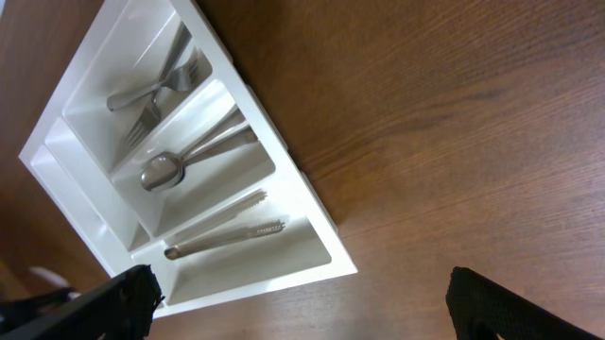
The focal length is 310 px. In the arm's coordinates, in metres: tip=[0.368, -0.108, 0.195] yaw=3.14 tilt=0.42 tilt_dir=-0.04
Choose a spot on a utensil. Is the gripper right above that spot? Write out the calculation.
Utensil: at (202, 244)
Spot straight below the gripper: (397, 123)
Gap right in the picture ≈ -0.240 m
Gap up in the picture ≈ -0.200 m
Picture right, in the arm's axes = (cos(yaw), sin(yaw)) = (cos(3.14), sin(3.14)) = (-1.000, 0.002)
Picture up, in the arm's axes = (-sin(yaw), cos(yaw)) = (-0.002, -1.000)
Move = gap right · picture right + gap up · picture up = -0.240 · (-1.000, 0.002) + (-0.200) · (-0.002, -1.000) = (0.240, 0.200) m
Target = tip + move = (0.368, -0.108) + (0.240, 0.200) = (0.608, 0.092) m
Length of the move = √(0.240² + 0.200²) = 0.312 m
Lined up (within 0.02 m)? 0.312 ≥ 0.02, so no
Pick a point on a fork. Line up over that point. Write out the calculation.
Fork: at (180, 81)
Spot straight below the gripper: (397, 123)
Gap right in the picture ≈ -0.230 m
Gap up in the picture ≈ 0.024 m
Picture right, in the arm's axes = (cos(yaw), sin(yaw)) = (cos(3.14), sin(3.14)) = (-1.000, 0.002)
Picture up, in the arm's axes = (-sin(yaw), cos(yaw)) = (-0.002, -1.000)
Move = gap right · picture right + gap up · picture up = -0.230 · (-1.000, 0.002) + 0.024 · (-0.002, -1.000) = (0.230, -0.024) m
Target = tip + move = (0.368, -0.108) + (0.230, -0.024) = (0.598, -0.132) m
Length of the move = √(0.230² + (-0.024)²) = 0.231 m
Already lined up (within 0.02 m)? 0.231 ≥ 0.02, so no
